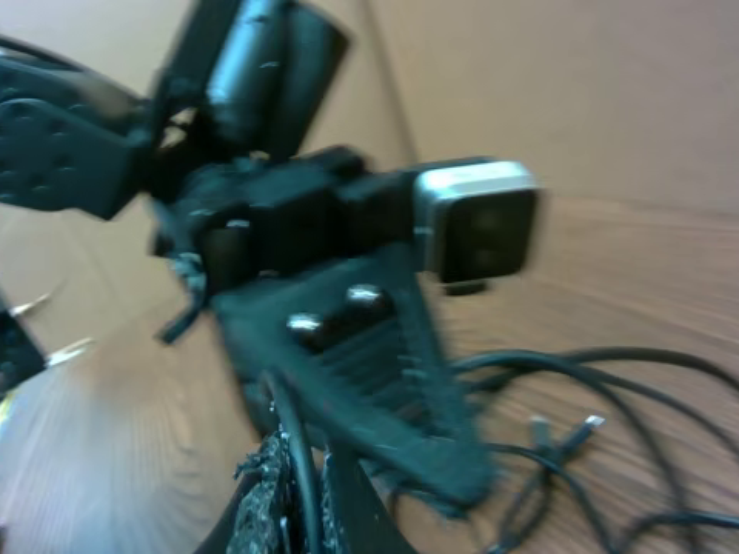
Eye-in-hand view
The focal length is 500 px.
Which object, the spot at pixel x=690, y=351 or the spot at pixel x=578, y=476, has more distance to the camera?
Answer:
spot at pixel x=690, y=351
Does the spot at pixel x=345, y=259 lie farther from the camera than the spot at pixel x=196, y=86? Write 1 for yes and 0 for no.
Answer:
0
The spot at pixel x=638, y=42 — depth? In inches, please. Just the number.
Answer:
19.7
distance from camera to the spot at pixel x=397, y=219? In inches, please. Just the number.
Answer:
6.6
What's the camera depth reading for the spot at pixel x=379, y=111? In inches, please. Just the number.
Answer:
38.8
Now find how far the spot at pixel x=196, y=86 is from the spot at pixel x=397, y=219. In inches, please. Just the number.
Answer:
4.4
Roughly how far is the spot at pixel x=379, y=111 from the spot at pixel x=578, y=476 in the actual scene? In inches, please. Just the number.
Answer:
32.0
